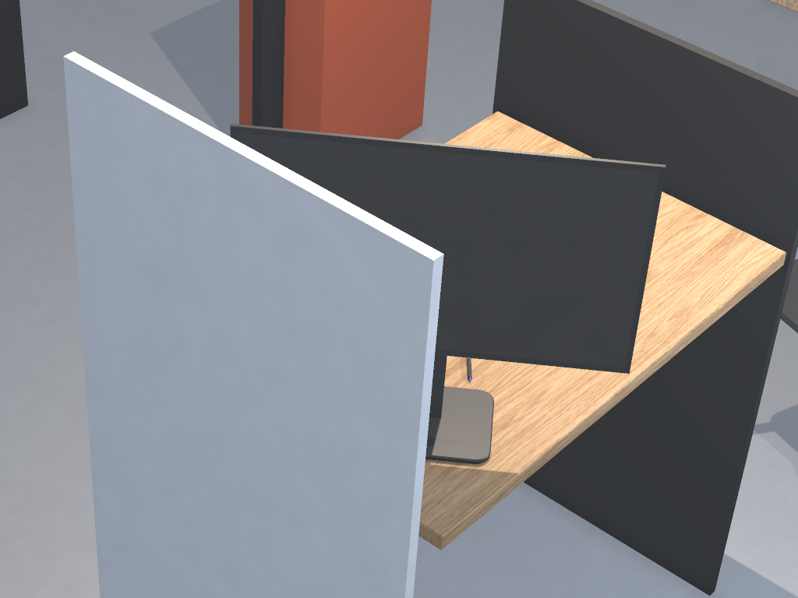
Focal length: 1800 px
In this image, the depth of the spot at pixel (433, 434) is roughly 284 cm.
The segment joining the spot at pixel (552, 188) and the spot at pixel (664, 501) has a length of 141 cm.
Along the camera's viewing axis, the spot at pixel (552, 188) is 257 cm out.
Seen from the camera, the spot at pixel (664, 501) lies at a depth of 381 cm.
